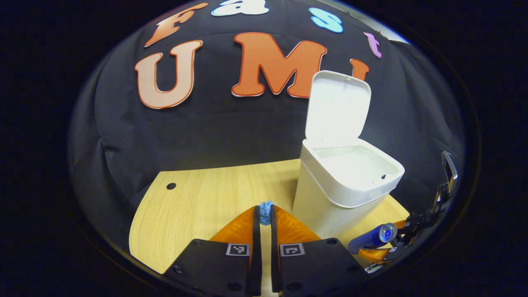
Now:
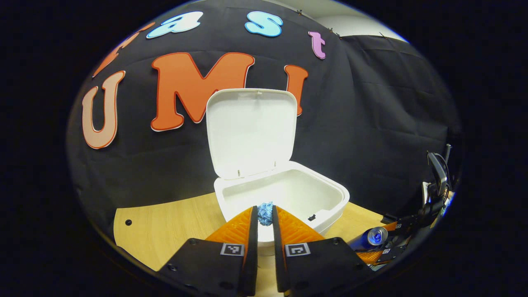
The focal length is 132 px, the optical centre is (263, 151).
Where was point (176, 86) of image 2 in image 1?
[260, 60]
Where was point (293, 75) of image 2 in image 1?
[357, 68]
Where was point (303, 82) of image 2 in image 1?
[365, 76]
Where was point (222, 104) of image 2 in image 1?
[322, 81]
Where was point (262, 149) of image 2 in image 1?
[342, 124]
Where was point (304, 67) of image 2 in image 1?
[366, 63]
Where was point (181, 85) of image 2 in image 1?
[265, 60]
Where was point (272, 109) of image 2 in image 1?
[353, 93]
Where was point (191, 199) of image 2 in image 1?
[248, 166]
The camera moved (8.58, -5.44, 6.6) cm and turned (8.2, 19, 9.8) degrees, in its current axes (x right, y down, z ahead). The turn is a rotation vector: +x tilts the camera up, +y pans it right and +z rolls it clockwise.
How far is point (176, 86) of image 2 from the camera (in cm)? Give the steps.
Same point in image 1: (260, 60)
Lens distortion: too large to triangulate
Depth ≈ 30.6 cm
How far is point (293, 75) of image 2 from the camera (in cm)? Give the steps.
Same point in image 1: (357, 68)
Lens distortion: too large to triangulate
Depth ≈ 51.3 cm
